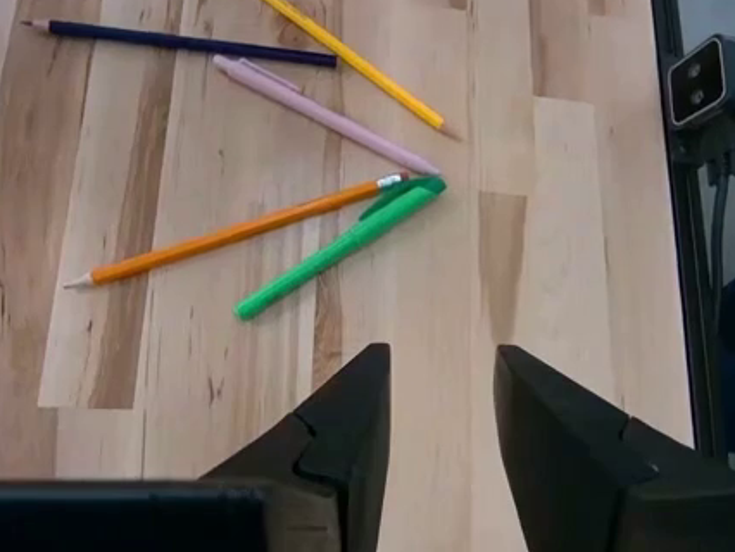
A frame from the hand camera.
<question>From the camera's view, which side of the orange pencil at (157, 259) faces away from the yellow pencil at (337, 47), left or right, so a sideways reach there won't hit the yellow pencil at (337, 47)?
1) left
2) right</question>
<answer>1</answer>
<question>Of the yellow pencil at (337, 47) and the dark pencil at (61, 28), how many sit further left in the photo than the dark pencil at (61, 28): one or none?
1) one
2) none</question>
<answer>2</answer>
<question>Pushing it toward the image centre, which direction does the dark pencil at (61, 28) go: right or left?
1) left
2) right</question>
<answer>2</answer>
<question>Reading the scene right to left like a line of text, which comes first, the green pen at (409, 195) or the orange pencil at (157, 259)?
1) the green pen
2) the orange pencil</question>
<answer>1</answer>
